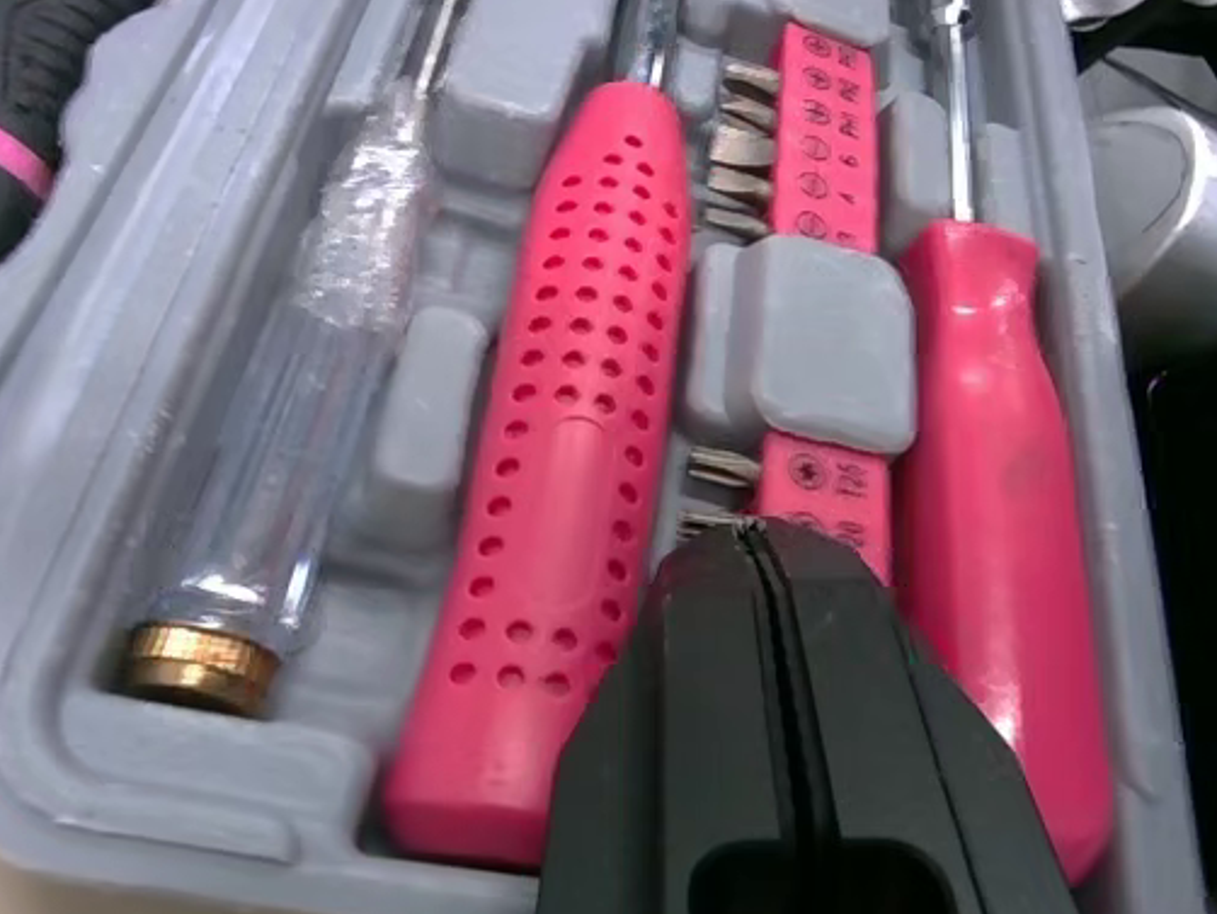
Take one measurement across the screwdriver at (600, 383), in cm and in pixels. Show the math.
Actual span ~ 2.0 cm
Endpoints: (498, 357), (667, 400)
Span in pixels = sqrt((667 - 498)**2 + (400 - 357)**2) = 174 px
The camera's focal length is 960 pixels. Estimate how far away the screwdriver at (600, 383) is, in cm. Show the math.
Distance = focal length * actual span / span in pixels = 960 * 2.0 / 174 = 11.0 cm
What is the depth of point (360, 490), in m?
0.10
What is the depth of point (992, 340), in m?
0.12
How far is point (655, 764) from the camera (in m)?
0.06
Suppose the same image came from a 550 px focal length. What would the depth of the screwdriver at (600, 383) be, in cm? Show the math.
Distance = focal length * actual span / span in pixels = 550 * 2.0 / 174 = 6.3 cm
